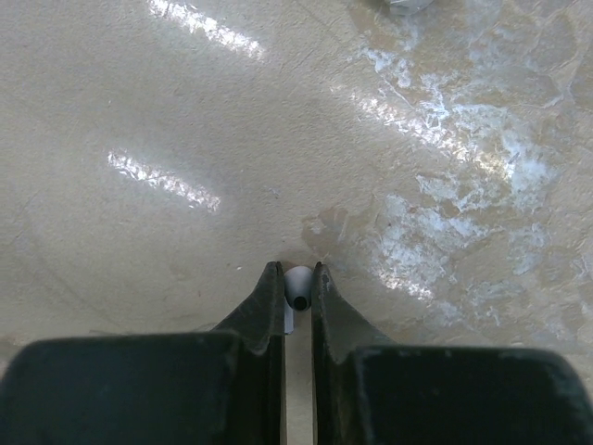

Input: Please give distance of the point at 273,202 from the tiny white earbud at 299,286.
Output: About 1.4 inches
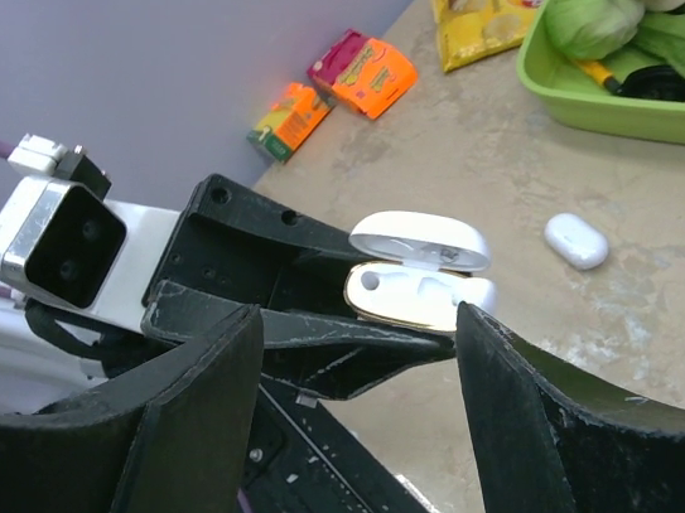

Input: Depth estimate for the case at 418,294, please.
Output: About 7.1 inches
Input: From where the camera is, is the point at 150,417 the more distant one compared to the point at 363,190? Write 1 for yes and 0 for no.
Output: 0
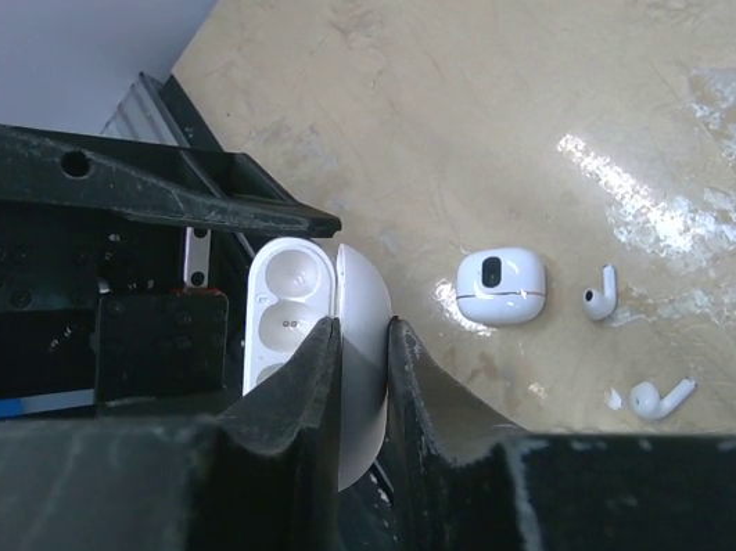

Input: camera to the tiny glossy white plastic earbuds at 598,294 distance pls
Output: About 11.4 inches
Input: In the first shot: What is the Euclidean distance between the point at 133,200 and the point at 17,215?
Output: About 2.0 inches
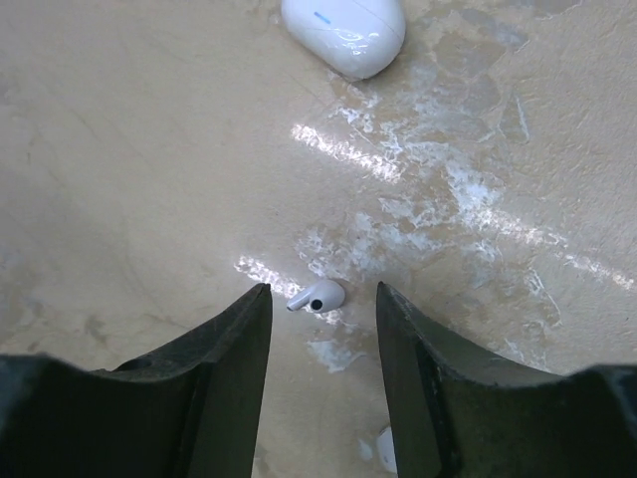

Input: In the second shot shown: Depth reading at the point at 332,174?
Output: About 28.3 inches
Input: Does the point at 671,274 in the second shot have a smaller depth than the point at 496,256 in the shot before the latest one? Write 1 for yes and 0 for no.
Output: 0
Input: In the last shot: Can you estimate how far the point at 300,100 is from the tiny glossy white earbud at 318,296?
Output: About 4.1 inches
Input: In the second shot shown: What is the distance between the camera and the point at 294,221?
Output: About 8.8 inches
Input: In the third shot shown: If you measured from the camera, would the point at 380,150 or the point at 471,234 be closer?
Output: The point at 471,234
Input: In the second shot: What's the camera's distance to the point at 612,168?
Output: About 20.1 inches
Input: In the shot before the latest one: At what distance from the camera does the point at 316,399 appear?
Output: About 3.5 inches
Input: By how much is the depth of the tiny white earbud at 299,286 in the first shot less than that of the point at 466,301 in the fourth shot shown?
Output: 1.1 inches
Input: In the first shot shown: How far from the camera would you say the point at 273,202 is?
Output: About 5.7 inches
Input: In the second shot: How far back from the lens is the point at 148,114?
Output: About 27.4 inches
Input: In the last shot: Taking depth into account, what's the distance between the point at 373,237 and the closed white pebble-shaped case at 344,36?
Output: About 3.6 inches
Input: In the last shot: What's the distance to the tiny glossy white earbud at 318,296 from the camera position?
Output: About 7.3 inches
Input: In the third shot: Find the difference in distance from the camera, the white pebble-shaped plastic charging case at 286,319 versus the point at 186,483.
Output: About 4.7 inches
